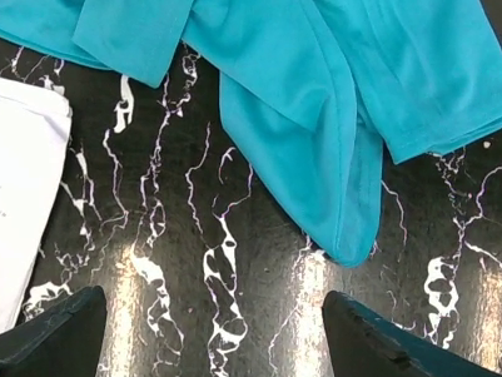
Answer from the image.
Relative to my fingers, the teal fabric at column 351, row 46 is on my right.
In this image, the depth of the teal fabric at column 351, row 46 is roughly 13.3 inches.
